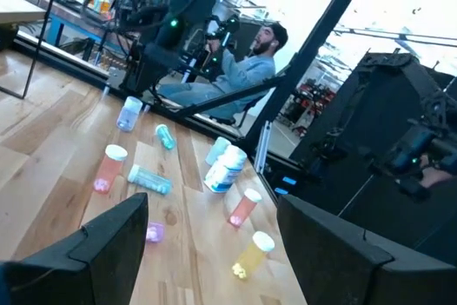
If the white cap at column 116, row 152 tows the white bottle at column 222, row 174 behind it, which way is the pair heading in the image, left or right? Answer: left
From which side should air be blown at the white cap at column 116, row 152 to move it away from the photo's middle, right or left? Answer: right
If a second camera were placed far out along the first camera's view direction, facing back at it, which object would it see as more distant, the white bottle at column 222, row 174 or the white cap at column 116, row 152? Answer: the white cap
